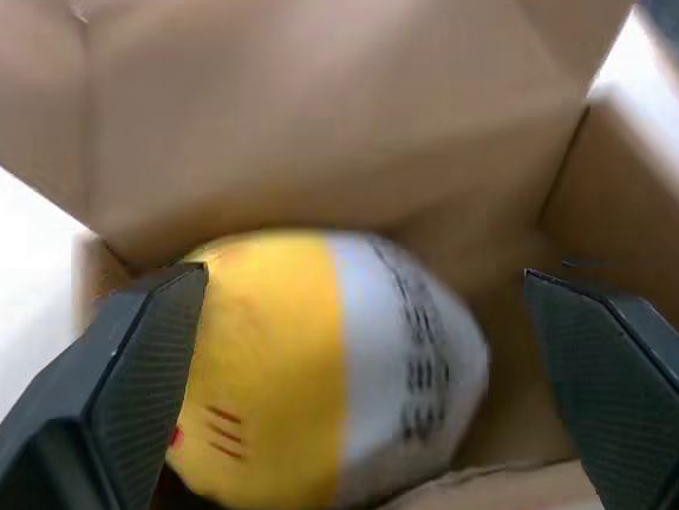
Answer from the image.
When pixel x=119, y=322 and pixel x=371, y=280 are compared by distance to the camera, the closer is pixel x=119, y=322.
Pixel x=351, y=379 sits ten centimetres from the camera.
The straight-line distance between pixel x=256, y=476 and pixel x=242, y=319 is four centimetres.
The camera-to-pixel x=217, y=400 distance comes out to ten centimetres.
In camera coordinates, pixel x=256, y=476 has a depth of ten centimetres.
